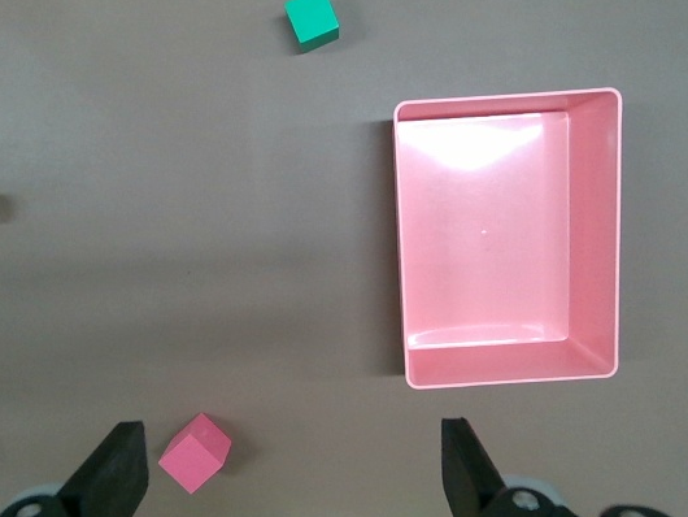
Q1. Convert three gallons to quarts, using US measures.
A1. 12 quarts

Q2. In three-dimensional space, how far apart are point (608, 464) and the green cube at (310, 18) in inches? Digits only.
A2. 27.8

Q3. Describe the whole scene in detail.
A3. An empty pink rectangular bin sits on a plain grey surface, on the right side of the view. A pink cube lies at the lower left near one of two black gripper fingers, and a green cube is at the top edge. Soft shadows fall across the surface.

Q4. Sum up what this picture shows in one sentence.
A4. A robot's black gripper fingers are seen above a grey surface holding an empty pink bin, a pink cube and a green cube.

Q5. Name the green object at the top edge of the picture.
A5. A green cube

